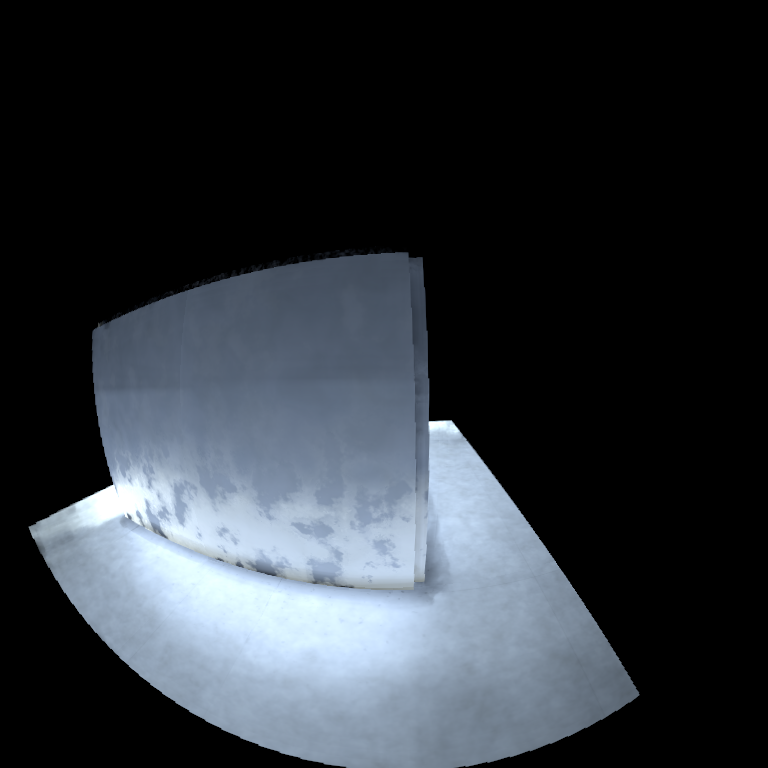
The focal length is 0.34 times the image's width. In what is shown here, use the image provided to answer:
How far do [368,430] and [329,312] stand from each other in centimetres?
80.7

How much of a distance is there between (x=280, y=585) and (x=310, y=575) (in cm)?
33.6

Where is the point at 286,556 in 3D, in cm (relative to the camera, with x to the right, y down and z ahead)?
(-86.5, 153.1, 183.8)

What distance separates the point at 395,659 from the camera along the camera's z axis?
1.062 meters

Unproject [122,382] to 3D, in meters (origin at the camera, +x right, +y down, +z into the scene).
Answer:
(-2.893, -0.017, 1.826)

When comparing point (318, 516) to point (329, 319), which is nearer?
point (329, 319)

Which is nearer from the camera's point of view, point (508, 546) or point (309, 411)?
point (309, 411)

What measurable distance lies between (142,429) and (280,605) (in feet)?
7.196

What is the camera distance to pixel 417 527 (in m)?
1.822

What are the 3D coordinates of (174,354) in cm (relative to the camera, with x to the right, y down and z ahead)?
(-181.8, -25.6, 173.0)

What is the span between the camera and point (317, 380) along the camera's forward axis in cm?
165.8

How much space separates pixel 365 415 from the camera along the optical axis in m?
1.658

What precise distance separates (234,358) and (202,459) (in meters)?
0.972

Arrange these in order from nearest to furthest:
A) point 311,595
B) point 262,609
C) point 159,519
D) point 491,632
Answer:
point 491,632, point 262,609, point 311,595, point 159,519

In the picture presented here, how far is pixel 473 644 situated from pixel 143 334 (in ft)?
12.746

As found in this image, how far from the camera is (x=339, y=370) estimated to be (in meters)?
1.641

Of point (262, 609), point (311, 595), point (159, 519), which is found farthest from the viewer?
point (159, 519)

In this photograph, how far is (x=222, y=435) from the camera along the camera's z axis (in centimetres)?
175.7

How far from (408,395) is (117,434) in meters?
3.446

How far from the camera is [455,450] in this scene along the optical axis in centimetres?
535.8

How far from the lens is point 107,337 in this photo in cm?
180.4

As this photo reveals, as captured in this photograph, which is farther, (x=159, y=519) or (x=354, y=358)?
(x=159, y=519)

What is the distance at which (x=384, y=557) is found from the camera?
5.790ft
